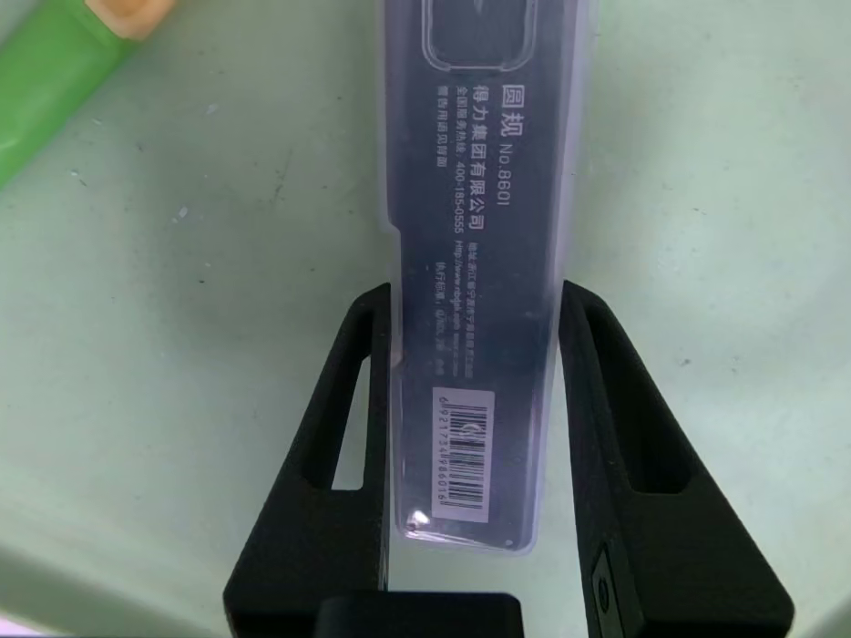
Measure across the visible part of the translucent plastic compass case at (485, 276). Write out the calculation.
True span ≈ 2.9 cm
Edges: (394, 276), (561, 276)
Span in the image = 561 - 394 = 167 px
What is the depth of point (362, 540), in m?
0.068
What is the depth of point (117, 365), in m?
0.131
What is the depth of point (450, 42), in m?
0.087
